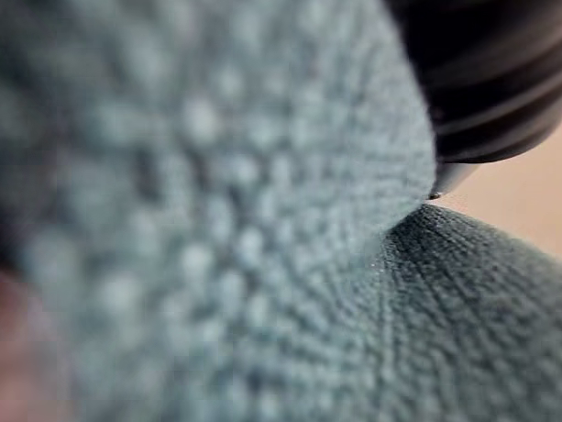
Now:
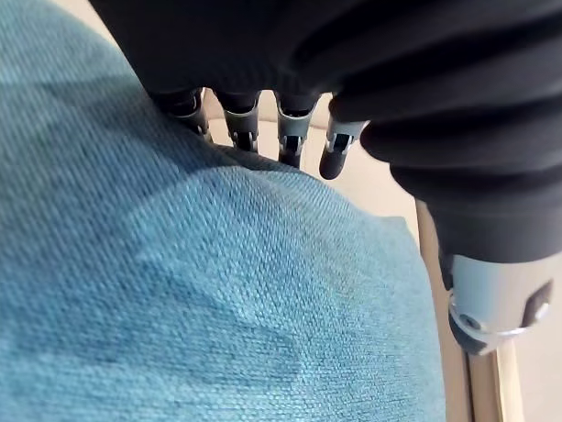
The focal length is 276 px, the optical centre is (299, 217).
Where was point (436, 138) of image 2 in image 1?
on the gripper
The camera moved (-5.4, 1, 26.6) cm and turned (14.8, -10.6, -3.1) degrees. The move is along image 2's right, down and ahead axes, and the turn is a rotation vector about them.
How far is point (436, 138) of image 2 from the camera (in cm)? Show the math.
In image 1: it moves with the camera, so can't triangulate
Estimated depth ≈ 6.3 cm
